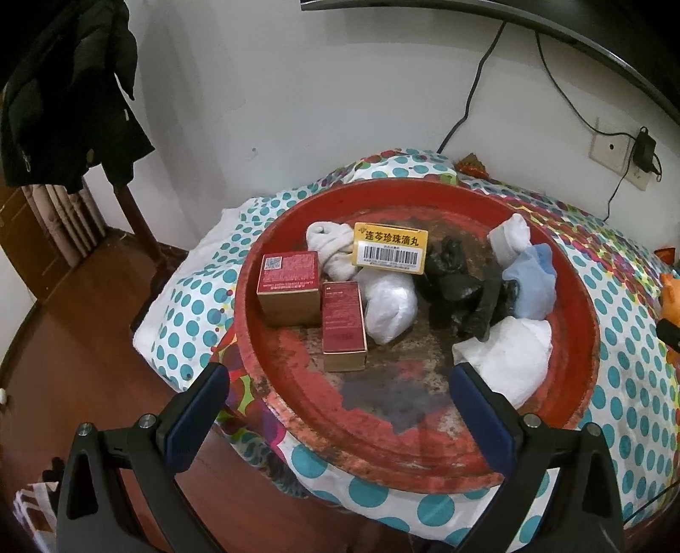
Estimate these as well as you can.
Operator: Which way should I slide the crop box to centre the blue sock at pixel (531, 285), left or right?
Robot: Right.
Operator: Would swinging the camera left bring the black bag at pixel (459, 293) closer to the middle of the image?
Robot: No.
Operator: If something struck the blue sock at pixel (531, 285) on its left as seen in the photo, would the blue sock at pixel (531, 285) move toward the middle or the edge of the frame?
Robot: The edge.
